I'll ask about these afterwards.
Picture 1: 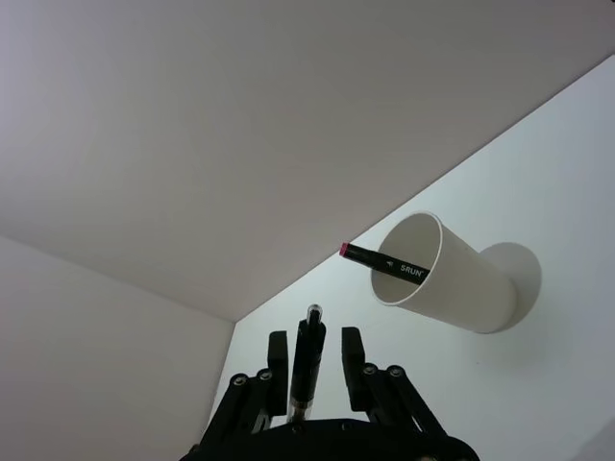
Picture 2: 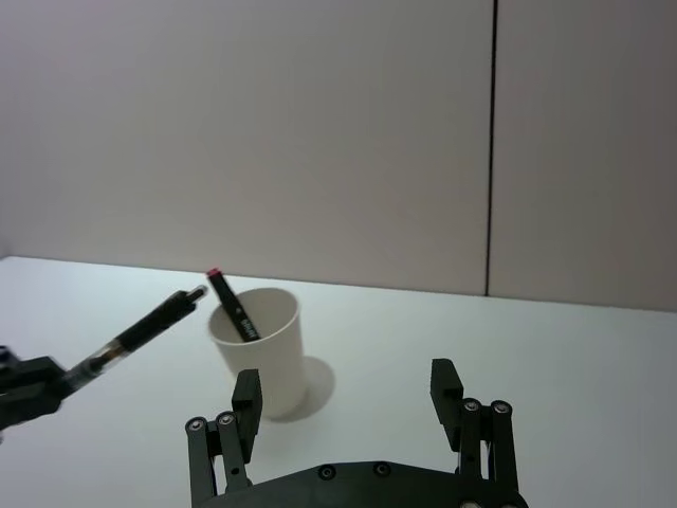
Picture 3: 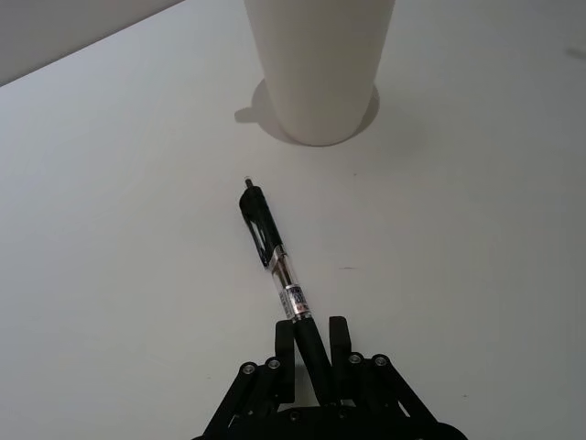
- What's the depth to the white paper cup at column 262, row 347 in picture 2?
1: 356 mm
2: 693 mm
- 1
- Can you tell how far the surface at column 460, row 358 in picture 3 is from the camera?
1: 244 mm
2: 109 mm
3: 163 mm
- 3
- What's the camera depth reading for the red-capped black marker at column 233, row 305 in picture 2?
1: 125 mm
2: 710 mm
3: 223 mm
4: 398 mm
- 4
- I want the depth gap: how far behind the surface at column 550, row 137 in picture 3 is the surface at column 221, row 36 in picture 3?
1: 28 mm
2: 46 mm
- 2
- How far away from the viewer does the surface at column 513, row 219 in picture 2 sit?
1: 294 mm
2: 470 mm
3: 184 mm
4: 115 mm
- 2
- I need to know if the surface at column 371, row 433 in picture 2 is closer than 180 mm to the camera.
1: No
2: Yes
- 1
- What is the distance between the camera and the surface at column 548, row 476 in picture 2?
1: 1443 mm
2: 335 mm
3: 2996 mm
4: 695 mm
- 2
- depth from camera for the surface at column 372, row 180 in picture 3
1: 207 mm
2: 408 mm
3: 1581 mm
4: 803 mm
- 1
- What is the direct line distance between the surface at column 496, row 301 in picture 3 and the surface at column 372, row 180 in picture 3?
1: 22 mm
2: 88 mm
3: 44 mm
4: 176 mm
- 2
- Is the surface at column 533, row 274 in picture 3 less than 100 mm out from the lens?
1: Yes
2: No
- 2
